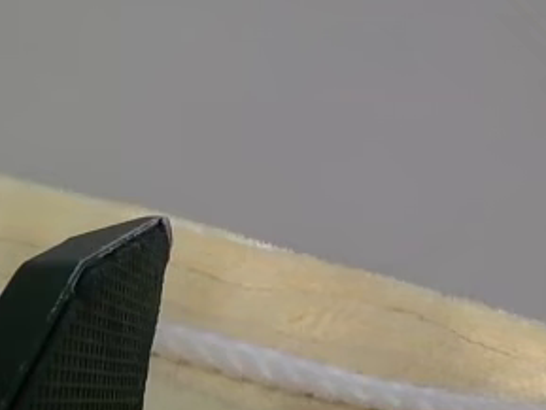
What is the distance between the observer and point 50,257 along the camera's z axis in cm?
8.2

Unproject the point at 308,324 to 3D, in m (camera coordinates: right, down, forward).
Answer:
(0.009, 0.029, 0.185)

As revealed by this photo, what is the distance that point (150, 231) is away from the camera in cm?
10.0

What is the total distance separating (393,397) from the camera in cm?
16.8

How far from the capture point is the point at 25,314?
0.235ft

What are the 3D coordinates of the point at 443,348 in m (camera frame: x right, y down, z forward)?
(0.041, 0.035, 0.179)

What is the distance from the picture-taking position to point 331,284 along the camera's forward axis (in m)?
0.195

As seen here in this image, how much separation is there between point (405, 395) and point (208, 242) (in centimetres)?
7.0

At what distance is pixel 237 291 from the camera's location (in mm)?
193

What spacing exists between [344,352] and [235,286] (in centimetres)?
3.4

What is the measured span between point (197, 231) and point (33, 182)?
5.5cm

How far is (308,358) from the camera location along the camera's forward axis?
0.177m

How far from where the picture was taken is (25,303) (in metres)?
0.073

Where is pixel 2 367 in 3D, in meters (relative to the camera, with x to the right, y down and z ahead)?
(-0.023, 0.014, 0.066)

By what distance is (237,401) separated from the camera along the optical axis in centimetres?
16.7
